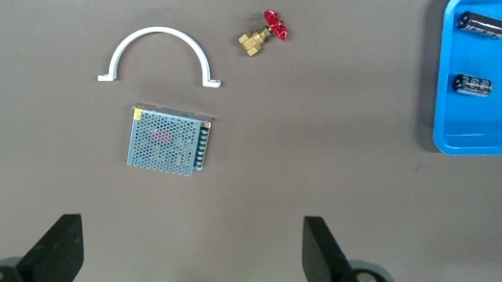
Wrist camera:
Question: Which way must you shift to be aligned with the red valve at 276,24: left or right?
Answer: right

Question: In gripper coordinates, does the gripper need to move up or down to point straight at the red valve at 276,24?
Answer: up

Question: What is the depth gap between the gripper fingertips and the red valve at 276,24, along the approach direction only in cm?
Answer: 41.1 cm

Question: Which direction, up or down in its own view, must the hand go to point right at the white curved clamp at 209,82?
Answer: up

